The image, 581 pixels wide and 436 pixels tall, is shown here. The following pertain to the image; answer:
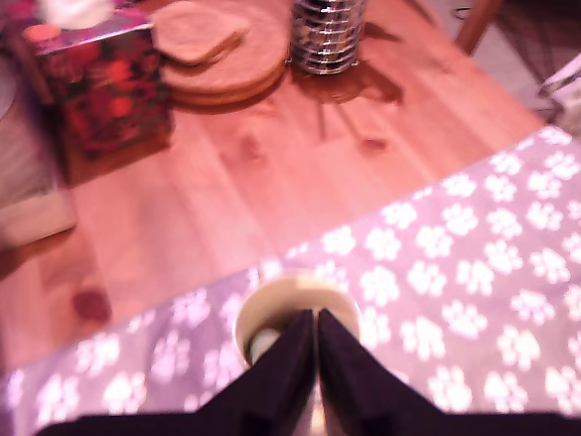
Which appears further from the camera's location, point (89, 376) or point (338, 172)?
point (338, 172)

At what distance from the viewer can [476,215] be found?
0.44 m

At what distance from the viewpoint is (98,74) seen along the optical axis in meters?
0.40

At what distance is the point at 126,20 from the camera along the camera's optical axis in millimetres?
398

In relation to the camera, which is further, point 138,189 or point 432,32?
point 432,32

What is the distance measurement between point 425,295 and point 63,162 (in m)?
0.37

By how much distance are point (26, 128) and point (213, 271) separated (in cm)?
18.6

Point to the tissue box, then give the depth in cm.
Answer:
[97,74], 40.0 cm

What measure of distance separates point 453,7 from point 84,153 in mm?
2151

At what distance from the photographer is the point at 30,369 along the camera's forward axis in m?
0.34

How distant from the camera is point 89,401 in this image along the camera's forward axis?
32.4 centimetres

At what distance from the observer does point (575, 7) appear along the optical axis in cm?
219.1

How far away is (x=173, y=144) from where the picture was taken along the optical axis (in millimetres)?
487

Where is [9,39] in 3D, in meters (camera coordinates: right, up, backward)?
(-0.245, 0.156, -0.403)

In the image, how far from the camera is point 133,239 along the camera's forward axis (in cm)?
41.3

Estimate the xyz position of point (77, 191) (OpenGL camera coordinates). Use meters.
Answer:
(-0.206, 0.025, -0.444)

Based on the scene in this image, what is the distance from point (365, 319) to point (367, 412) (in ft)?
0.99

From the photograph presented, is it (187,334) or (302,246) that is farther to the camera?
(302,246)
